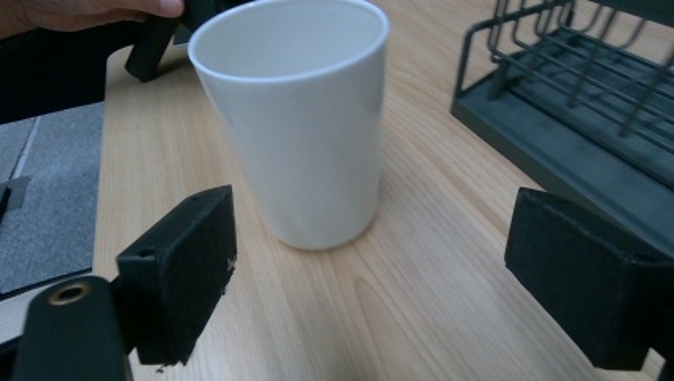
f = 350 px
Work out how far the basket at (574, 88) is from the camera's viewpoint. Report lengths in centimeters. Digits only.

19.6

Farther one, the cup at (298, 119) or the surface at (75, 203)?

surface at (75, 203)

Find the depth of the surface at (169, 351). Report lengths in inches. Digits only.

2.6

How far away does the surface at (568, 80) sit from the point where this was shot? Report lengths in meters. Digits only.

0.218

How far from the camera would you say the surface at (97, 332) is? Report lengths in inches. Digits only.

2.0

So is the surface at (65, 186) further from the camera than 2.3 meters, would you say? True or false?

False.

